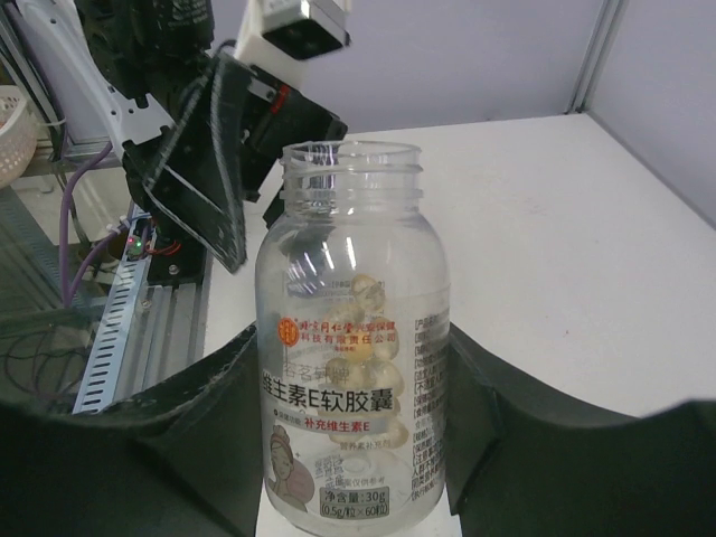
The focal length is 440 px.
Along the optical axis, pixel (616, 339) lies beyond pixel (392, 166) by 39.2 cm.
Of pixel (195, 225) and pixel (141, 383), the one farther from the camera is pixel (141, 383).
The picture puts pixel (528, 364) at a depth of 46.7 cm.
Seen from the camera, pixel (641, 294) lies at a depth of 53.2 cm.
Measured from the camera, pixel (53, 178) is 78.0 cm away.
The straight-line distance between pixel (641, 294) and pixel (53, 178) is 95.7 cm.
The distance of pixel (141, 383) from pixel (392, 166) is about 45.6 cm.
